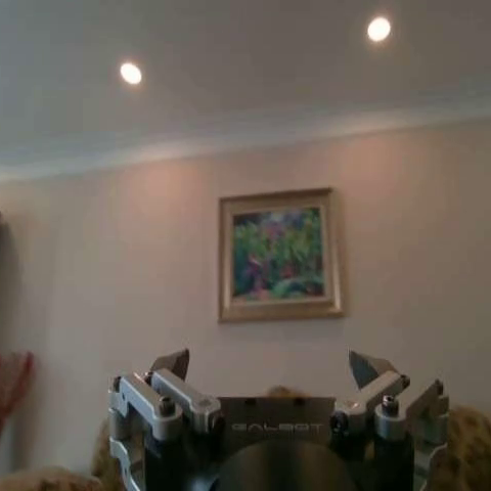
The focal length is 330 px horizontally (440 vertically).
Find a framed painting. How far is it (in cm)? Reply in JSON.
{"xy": [279, 255], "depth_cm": 222.0}
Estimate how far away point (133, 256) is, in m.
2.401
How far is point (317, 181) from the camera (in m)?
2.310
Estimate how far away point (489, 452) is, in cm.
151.9
